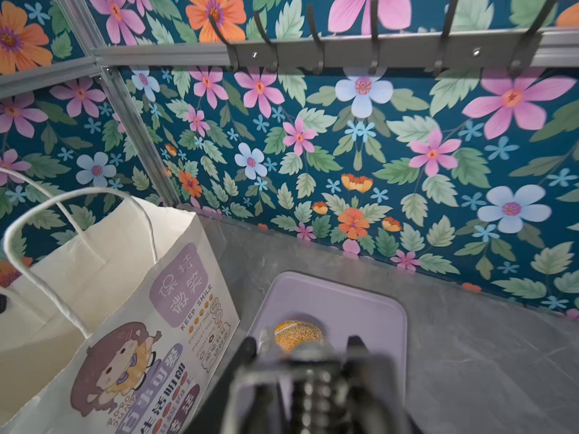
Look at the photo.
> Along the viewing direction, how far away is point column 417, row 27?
Approx. 29.2 centimeters.
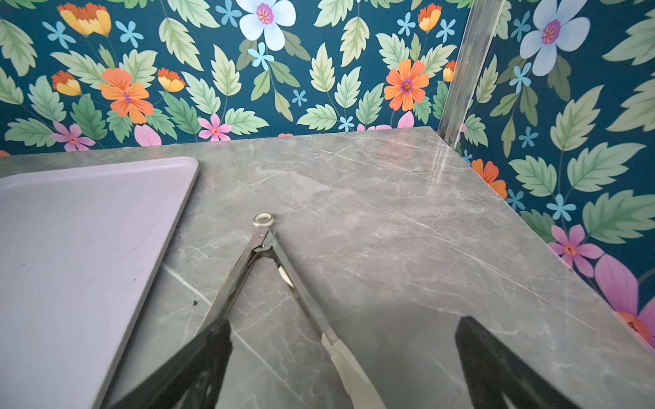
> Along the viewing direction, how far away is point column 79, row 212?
Approx. 28.0 centimeters.
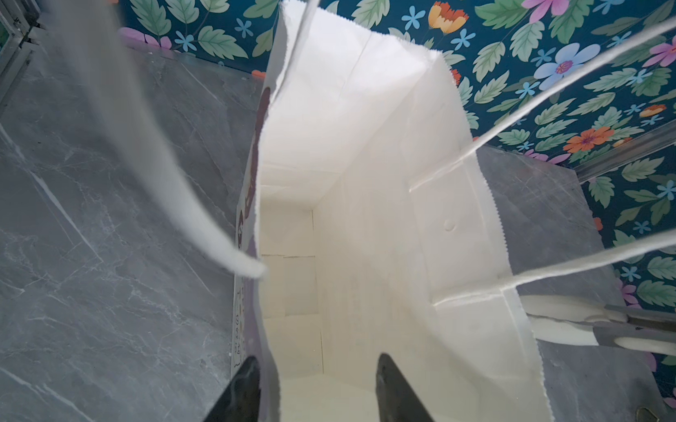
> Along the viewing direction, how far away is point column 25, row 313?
Approx. 25.1 centimeters.
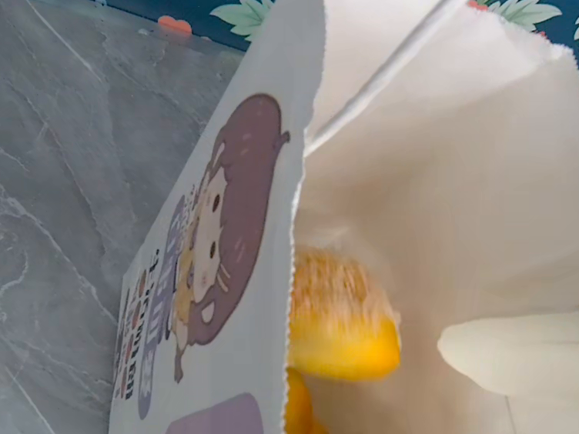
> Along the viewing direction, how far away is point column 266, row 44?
Approx. 14.9 centimeters.
